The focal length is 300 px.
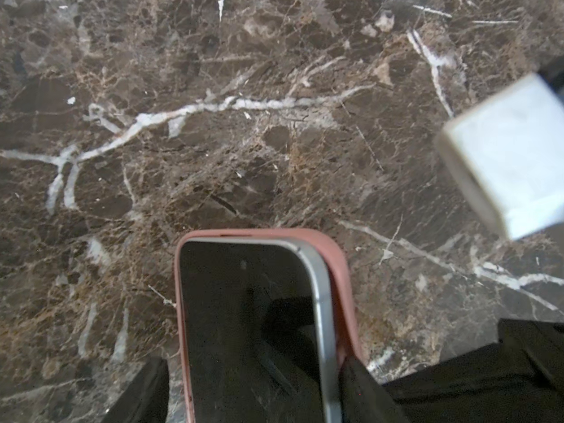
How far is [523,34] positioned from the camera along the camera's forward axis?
0.240m

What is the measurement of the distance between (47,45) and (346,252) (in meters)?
0.197

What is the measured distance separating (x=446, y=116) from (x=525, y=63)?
82mm

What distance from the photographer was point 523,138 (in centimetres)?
7.2

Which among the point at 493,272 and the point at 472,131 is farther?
the point at 493,272

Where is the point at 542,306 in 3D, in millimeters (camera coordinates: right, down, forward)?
(163, 56, 211)

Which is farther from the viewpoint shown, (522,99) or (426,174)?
(426,174)

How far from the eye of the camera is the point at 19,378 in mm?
128

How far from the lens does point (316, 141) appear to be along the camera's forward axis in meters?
0.184

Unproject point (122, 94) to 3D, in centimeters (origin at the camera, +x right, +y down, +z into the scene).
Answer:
(-8.8, -6.0, 15.6)

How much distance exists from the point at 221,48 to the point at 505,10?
21.4cm

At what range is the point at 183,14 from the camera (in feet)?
0.563

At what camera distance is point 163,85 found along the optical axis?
16.3 cm

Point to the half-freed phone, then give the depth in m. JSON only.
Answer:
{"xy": [252, 355], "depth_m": 0.096}

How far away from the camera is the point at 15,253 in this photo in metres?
0.133

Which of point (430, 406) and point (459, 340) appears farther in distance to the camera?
point (459, 340)

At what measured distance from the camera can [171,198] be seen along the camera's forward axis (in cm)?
15.6

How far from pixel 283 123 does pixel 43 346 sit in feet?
0.538
